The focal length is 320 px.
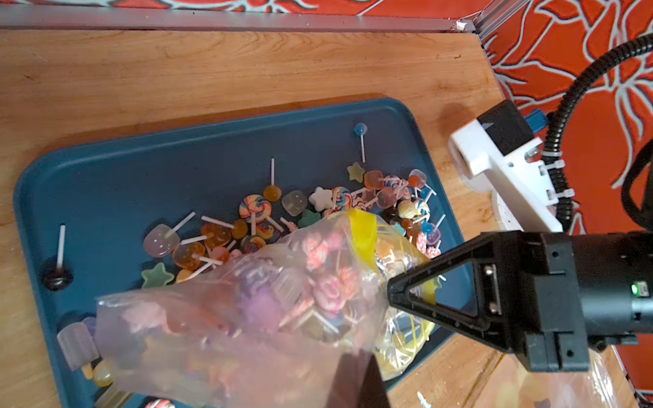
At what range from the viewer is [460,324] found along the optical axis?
0.23 metres

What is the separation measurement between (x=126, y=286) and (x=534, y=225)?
29.0cm

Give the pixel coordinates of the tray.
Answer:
(111,187)

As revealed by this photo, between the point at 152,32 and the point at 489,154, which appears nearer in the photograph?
the point at 489,154

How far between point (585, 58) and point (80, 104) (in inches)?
26.76

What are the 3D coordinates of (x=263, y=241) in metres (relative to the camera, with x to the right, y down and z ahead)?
(-0.053, 0.030, 0.287)

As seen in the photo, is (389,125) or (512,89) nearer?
(389,125)

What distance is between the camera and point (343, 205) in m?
0.33

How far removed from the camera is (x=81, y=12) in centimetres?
30.1

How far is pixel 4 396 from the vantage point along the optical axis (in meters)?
0.22

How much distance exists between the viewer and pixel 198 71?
1.035ft

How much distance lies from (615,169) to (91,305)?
0.70 m

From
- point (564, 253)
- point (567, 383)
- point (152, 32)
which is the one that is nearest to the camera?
point (564, 253)

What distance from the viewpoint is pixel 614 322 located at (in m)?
0.18

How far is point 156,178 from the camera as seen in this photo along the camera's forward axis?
27.6 cm

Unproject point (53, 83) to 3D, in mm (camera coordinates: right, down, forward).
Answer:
(-210, -88, 264)

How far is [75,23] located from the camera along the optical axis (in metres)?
0.30

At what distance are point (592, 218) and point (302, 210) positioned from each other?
0.55 m
